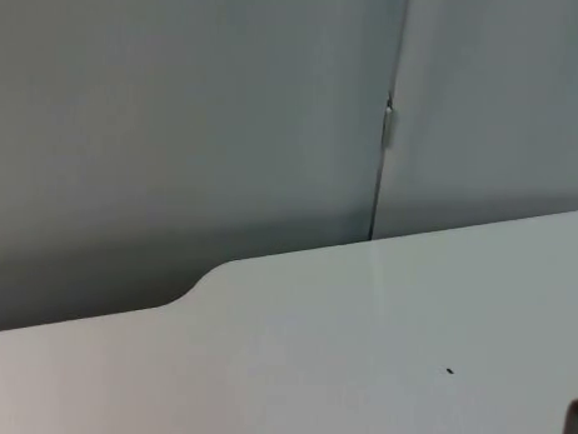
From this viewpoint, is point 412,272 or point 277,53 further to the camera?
point 412,272

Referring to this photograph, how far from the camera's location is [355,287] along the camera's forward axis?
60.0 cm

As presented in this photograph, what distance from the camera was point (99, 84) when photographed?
0.49 metres

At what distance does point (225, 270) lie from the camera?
2.010 ft

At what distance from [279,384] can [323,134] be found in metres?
0.19

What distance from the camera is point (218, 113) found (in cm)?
52.2

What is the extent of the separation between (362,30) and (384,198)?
0.18m

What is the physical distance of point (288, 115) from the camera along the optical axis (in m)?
0.53

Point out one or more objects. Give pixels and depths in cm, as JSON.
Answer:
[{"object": "grey partition wall", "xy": [177, 86], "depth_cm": 49.8}]

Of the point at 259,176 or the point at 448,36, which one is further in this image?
the point at 259,176

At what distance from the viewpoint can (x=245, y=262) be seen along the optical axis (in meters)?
0.62

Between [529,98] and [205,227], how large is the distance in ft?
0.89

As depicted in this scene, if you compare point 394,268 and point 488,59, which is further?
point 394,268

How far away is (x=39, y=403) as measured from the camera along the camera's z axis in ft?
1.85

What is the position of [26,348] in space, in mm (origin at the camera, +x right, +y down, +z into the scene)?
(-197, 100, 586)

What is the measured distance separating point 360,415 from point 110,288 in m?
0.26

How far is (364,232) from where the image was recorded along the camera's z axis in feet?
2.19

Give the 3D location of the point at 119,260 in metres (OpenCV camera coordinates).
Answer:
(-0.142, 0.037, 0.650)
